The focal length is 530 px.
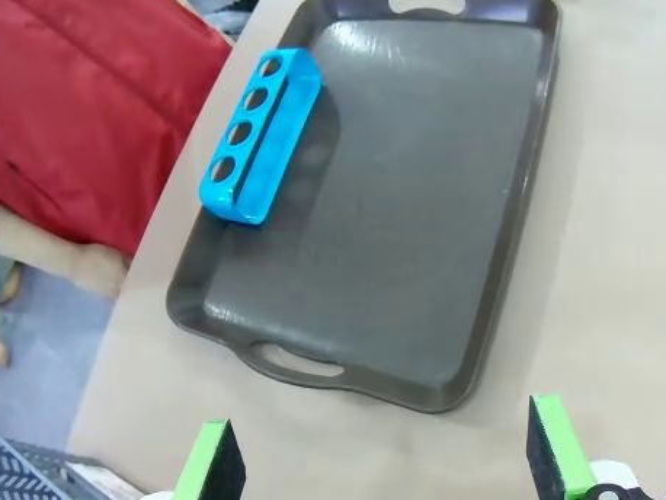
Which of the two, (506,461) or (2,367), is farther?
(2,367)

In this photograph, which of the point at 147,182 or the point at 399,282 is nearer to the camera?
the point at 399,282

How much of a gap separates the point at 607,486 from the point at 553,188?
1.136ft

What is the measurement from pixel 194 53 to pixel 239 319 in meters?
0.396

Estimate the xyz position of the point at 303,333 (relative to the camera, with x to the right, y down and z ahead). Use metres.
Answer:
(-0.024, 0.069, 0.430)

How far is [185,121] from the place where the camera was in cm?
66.7

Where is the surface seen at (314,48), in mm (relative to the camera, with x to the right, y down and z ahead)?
(-20, -221, 553)

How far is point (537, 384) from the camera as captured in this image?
0.349 metres

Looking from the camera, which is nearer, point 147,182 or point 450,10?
point 450,10

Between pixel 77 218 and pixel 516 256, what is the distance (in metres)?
0.524

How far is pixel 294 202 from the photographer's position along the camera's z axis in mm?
481

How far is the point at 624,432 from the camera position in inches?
12.26

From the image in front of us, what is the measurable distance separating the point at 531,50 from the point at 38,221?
1.977 feet

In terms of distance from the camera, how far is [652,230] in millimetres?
354

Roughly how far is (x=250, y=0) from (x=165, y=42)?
1.459m

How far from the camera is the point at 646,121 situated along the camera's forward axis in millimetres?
385

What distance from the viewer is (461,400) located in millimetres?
336

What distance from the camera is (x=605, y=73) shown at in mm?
414

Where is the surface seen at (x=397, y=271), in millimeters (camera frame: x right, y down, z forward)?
(52, 17, 418)

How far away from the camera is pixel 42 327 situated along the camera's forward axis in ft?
6.359

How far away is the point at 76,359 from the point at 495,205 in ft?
5.964

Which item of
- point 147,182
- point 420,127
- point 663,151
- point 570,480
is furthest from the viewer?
point 147,182

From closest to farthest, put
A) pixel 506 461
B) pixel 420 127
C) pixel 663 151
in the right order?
pixel 506 461, pixel 663 151, pixel 420 127
